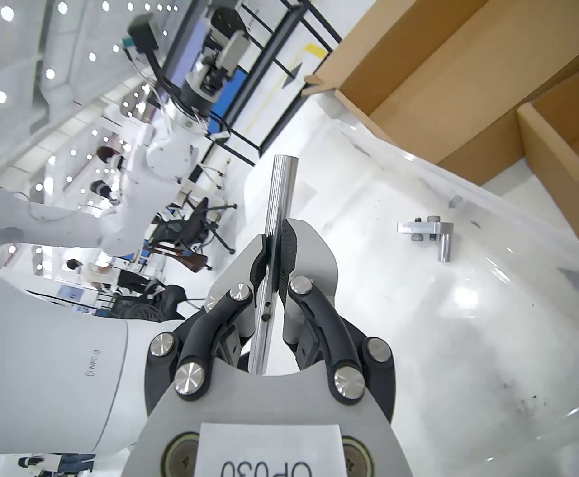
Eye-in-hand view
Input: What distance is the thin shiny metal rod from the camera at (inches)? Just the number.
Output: 4.6
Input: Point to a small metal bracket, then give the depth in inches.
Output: (427, 230), 7.3 inches
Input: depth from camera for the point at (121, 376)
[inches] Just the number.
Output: 12.2
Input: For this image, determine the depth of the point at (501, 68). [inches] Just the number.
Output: 7.6
